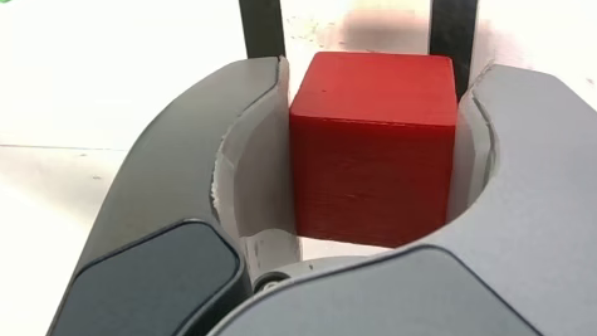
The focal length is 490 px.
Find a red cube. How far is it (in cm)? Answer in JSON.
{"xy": [373, 115], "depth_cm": 11.5}
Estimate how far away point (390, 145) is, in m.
0.114
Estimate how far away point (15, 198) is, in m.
0.304
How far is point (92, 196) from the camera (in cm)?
29.1
